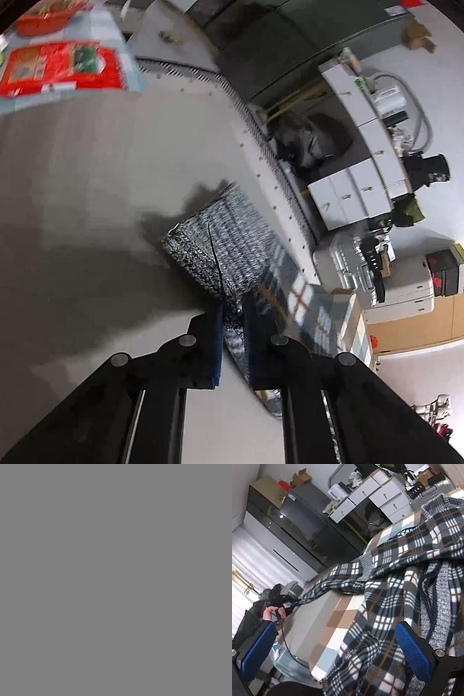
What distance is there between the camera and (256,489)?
1.669m

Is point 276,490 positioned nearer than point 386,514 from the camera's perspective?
No

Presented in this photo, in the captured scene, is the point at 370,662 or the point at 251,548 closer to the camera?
the point at 370,662

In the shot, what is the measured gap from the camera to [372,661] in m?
0.201

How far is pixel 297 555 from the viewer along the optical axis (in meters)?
2.696

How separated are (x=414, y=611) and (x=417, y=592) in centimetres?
4.2

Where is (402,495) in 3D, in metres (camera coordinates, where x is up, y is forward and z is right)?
(0.824, 1.167, 0.552)

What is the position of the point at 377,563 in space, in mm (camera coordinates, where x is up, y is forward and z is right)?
(45, 397, 82)

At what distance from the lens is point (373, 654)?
0.215 meters

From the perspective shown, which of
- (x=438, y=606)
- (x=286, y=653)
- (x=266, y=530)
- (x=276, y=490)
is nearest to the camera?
(x=438, y=606)

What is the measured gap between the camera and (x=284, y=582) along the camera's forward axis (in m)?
2.968

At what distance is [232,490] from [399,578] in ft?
8.602

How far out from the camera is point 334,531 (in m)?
1.829

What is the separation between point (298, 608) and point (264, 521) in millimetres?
2490

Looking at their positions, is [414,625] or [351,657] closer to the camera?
[414,625]

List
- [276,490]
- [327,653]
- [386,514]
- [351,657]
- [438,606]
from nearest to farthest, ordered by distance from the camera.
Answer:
[438,606], [351,657], [327,653], [386,514], [276,490]

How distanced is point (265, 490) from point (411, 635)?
266.5 centimetres

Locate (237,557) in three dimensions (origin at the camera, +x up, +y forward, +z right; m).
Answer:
(0.493, 2.382, -2.366)

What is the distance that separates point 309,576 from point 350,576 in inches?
108.43

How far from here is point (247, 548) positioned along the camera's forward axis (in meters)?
2.565

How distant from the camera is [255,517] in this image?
2225 millimetres

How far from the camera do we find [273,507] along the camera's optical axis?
1.912 m

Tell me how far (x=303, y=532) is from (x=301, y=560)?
830 millimetres
